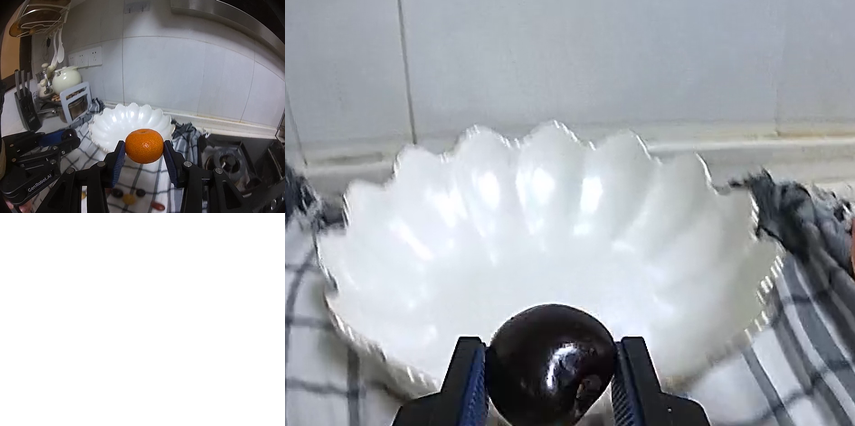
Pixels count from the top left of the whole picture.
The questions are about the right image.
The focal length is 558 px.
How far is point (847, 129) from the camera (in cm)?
51.7
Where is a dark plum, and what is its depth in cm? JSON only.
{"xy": [550, 369], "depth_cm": 10.9}
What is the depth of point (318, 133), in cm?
45.4
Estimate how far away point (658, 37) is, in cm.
44.6
